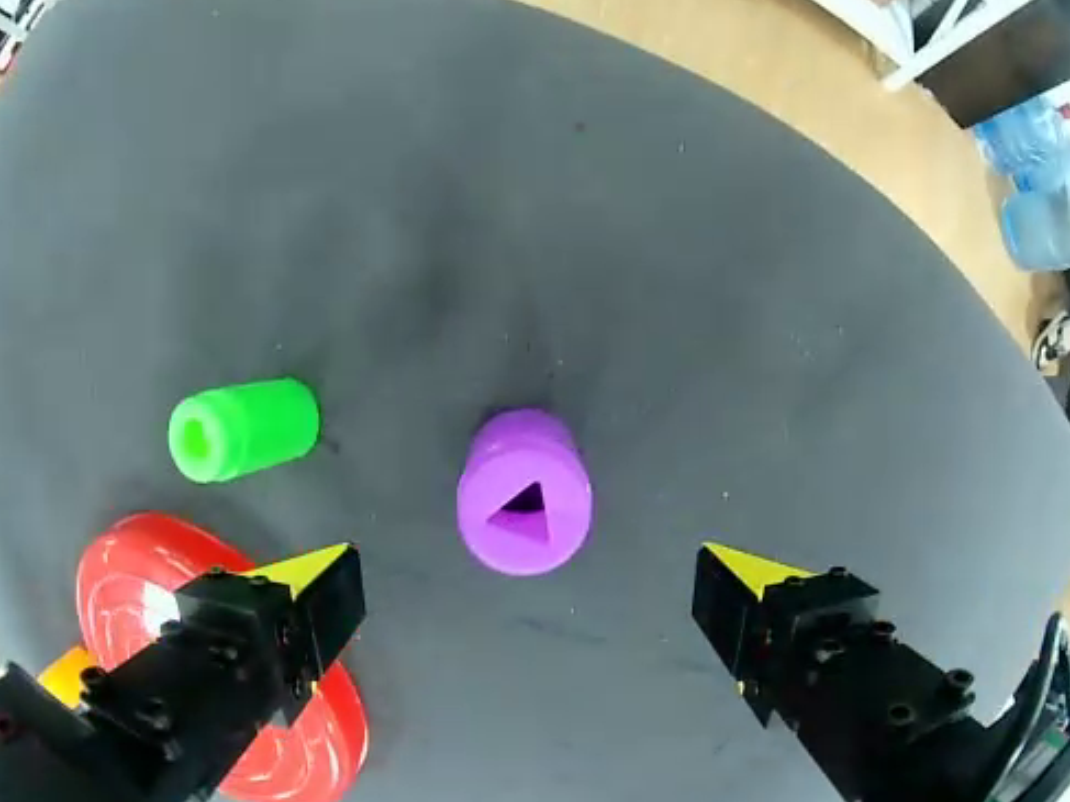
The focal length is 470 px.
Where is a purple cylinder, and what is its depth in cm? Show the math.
Pixel: (524, 486)
Endpoints: (458, 492), (592, 492)
Span in the image = 592 − 458 = 134 px
Physical span ≈ 3.0 cm
Depth = focal length × physical span ÷ span in the image = 470 × 3.0 ÷ 134 = 10.5 cm
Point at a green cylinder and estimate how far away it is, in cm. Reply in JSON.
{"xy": [231, 431], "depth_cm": 10.2}
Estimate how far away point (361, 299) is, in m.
0.149
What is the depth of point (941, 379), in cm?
15.8
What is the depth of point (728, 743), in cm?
16.3
